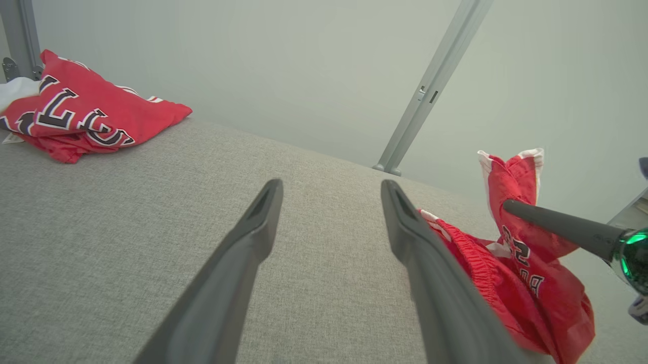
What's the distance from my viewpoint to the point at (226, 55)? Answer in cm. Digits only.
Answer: 60.9
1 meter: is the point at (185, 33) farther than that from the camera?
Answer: No.
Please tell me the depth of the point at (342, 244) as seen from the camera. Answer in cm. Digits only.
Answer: 26.4
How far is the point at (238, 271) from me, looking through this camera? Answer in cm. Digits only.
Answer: 6.6
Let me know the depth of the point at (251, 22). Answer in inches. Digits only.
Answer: 22.5
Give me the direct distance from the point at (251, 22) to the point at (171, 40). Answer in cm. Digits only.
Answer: 20.3
